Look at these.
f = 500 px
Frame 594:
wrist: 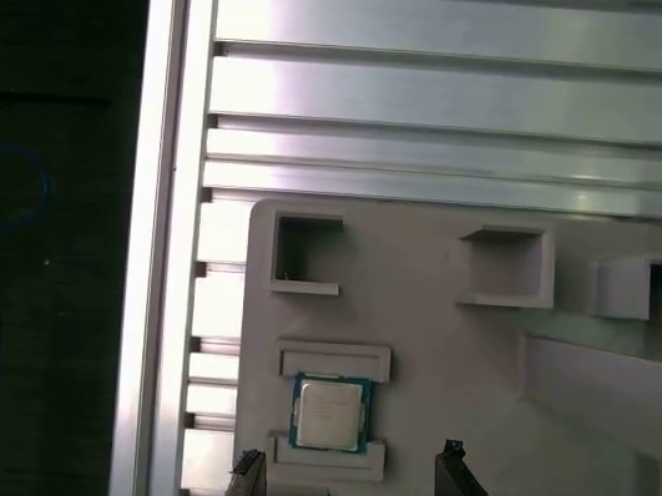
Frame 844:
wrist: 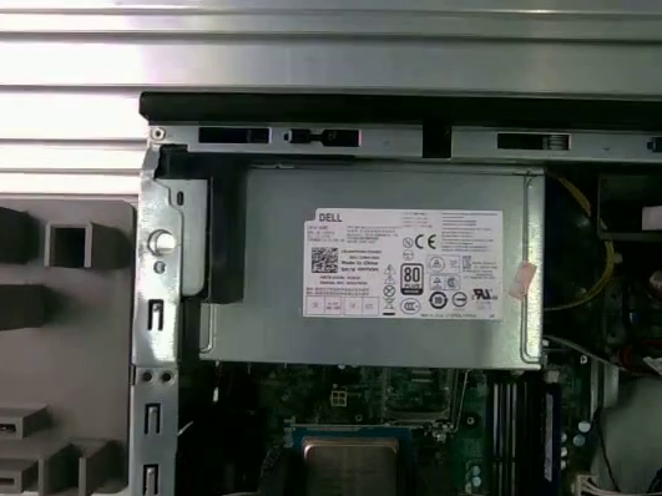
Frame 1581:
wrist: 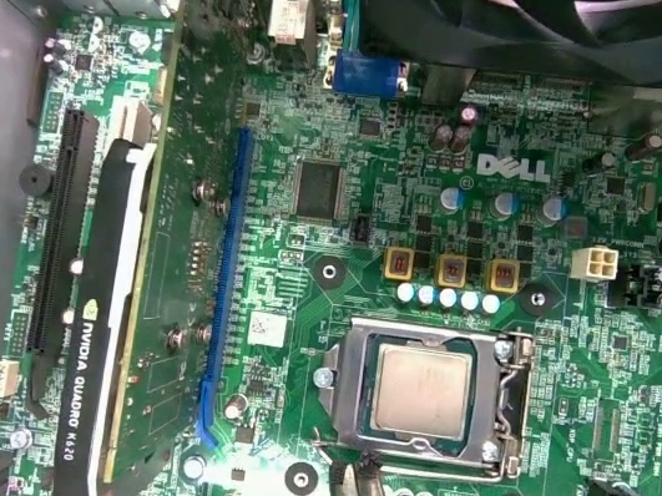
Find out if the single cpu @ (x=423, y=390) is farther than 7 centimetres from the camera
yes

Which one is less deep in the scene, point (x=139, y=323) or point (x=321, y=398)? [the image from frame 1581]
point (x=139, y=323)

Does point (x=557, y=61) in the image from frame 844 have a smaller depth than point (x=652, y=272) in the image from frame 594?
no

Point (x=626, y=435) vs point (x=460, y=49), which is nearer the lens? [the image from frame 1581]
point (x=460, y=49)

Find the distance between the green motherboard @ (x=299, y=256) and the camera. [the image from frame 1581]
18.1 centimetres

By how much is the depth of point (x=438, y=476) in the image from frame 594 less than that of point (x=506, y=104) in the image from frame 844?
4.7 centimetres

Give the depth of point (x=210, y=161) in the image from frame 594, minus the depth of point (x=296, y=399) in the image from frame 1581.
9.1 centimetres

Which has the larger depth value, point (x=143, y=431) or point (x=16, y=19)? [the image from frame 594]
point (x=16, y=19)

